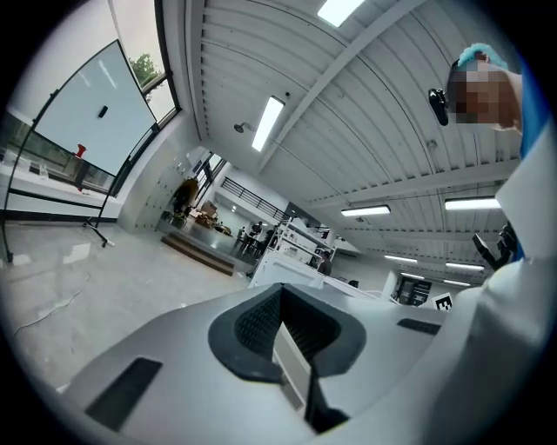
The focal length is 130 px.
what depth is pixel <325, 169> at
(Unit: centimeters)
247.6cm

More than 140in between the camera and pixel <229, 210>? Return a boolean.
true

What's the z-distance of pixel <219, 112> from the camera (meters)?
2.120m

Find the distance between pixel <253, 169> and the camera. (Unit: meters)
3.596m

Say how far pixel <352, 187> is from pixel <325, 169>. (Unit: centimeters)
71.3cm

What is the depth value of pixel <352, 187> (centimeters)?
254.4cm

